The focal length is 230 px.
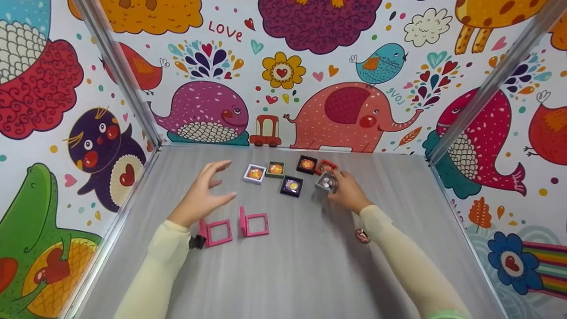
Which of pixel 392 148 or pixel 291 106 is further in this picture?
pixel 392 148

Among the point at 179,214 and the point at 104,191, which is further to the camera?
the point at 104,191

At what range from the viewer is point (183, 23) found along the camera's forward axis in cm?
66.1

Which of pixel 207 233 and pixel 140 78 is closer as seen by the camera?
pixel 207 233

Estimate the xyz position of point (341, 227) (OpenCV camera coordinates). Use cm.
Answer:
(18.9, 23.7, 76.0)

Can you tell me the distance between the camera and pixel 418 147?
3.255ft

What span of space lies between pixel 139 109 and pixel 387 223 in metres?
0.92

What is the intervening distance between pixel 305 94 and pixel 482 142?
62.4cm

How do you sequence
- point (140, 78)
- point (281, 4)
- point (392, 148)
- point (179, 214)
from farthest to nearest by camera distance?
point (392, 148), point (140, 78), point (281, 4), point (179, 214)

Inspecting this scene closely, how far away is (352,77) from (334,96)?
0.293 ft

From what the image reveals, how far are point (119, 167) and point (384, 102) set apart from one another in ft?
3.18

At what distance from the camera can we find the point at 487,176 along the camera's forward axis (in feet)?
2.48

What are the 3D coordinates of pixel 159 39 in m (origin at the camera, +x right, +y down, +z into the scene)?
(-0.376, -0.350, 0.699)

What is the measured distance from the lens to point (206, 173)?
522 mm

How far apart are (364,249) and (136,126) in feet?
3.04

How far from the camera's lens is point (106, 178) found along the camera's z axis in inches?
29.48

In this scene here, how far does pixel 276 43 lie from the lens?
0.69m

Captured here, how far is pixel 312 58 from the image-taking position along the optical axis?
721 millimetres

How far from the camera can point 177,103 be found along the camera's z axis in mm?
866

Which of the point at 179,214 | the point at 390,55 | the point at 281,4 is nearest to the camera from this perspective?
the point at 179,214

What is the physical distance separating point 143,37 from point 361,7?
63.5cm

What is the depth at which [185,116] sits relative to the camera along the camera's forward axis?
2.983 feet

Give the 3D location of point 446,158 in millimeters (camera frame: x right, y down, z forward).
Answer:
(677, 10, 958)
